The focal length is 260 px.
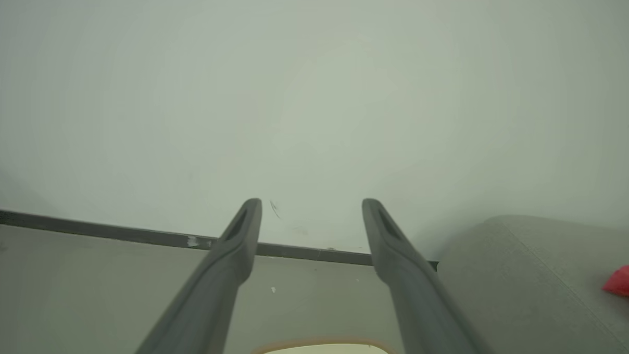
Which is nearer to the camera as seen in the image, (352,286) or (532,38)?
(532,38)

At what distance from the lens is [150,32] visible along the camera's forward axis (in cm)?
41.1

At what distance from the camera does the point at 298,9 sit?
0.410 metres

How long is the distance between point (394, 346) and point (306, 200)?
40.2cm

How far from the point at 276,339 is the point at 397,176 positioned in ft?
1.484

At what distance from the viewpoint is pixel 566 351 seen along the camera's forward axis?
34.6 cm

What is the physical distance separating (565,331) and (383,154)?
0.435 metres

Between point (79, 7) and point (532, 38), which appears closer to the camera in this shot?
point (79, 7)

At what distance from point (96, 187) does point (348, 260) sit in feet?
2.182

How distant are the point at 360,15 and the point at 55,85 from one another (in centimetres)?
54.7

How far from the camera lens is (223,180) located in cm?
56.9

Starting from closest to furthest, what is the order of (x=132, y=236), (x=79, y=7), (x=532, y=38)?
(x=79, y=7) → (x=532, y=38) → (x=132, y=236)

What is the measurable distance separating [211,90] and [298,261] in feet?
1.626

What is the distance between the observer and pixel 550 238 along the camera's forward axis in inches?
18.76

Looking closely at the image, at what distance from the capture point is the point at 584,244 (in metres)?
0.465

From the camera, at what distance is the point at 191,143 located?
0.518 metres

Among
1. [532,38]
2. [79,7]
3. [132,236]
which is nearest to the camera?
[79,7]

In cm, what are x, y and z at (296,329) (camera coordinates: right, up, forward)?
(-3.9, -34.1, 54.7)

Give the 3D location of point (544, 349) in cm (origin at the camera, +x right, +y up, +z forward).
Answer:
(37.8, -28.3, 37.3)

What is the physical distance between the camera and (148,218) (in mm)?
608

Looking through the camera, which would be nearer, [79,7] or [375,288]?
[79,7]

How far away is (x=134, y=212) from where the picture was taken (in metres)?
0.594

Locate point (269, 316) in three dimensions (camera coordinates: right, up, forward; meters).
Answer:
(-0.100, -0.318, 0.560)
